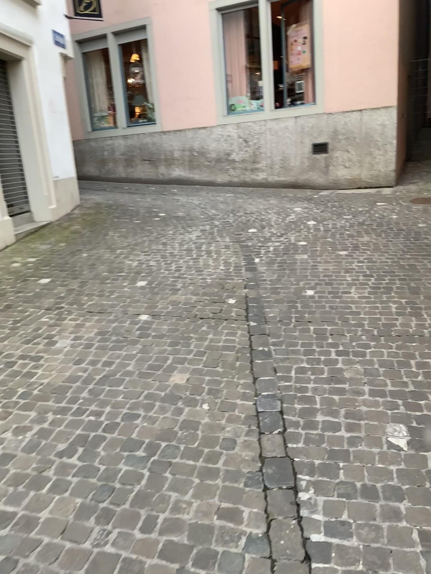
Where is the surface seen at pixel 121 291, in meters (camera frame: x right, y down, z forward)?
(-0.83, 0.10, 4.28)

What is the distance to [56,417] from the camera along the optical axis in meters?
2.51

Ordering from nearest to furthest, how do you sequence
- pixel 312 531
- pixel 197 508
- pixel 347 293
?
1. pixel 312 531
2. pixel 197 508
3. pixel 347 293

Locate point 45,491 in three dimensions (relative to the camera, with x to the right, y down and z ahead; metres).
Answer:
(-0.71, 0.89, 2.02)

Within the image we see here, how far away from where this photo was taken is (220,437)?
231 cm

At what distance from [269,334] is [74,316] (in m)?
1.58

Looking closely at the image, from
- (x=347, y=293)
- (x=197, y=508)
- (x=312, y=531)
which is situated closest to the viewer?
(x=312, y=531)

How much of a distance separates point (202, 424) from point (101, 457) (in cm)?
51

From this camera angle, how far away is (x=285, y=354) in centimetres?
304

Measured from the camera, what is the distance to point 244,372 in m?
2.87

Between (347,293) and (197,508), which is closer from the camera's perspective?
(197,508)

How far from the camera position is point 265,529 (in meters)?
1.80

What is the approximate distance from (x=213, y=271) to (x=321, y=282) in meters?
1.07

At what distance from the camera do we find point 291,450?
7.19 feet

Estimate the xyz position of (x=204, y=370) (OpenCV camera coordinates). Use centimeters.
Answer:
(-6, 54, 291)

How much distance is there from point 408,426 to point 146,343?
68.8 inches

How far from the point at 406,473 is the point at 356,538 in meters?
0.39

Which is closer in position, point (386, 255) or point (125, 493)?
point (125, 493)

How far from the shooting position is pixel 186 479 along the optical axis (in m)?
2.05

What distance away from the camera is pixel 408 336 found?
3061 millimetres

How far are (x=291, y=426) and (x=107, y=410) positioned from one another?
3.17 feet

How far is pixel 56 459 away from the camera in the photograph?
220 centimetres
